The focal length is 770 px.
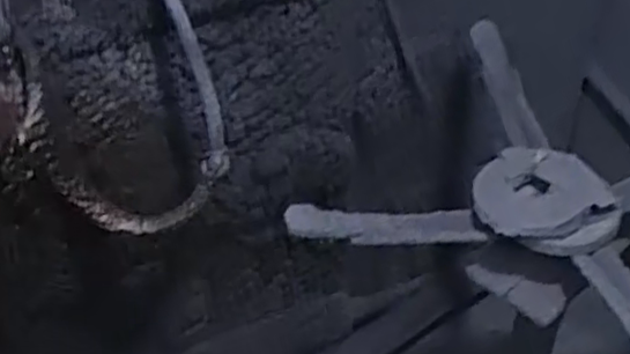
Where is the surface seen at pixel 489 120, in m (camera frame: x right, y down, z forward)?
(0.316, -0.102, 1.386)

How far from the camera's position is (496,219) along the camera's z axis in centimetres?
100.6

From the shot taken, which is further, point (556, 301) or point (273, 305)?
point (273, 305)

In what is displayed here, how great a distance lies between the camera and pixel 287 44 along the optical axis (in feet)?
3.791

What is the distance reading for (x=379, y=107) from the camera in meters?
1.311

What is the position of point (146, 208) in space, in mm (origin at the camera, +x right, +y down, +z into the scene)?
(-250, 47, 1150)

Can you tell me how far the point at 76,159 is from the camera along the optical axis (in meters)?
1.046

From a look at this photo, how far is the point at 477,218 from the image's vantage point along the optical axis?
100.8 cm

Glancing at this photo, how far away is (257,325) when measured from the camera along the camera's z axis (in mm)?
1557

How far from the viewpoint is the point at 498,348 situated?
1771 mm

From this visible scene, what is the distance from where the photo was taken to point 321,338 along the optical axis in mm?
1663

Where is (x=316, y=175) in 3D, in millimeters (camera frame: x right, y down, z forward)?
(2, -3, 1327)

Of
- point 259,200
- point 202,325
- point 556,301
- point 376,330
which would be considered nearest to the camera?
point 556,301

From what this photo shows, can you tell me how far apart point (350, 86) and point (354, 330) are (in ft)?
2.103

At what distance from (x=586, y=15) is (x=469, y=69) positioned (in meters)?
0.324

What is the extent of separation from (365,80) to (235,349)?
24.75 inches

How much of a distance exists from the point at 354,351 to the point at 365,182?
49.5 centimetres

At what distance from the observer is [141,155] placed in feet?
3.674

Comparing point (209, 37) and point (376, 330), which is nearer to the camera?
point (209, 37)

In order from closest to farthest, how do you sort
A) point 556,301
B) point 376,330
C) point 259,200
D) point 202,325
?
point 556,301, point 259,200, point 202,325, point 376,330

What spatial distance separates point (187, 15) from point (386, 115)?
0.438 m

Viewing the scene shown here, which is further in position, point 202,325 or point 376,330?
point 376,330

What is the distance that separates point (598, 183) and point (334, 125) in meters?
0.454
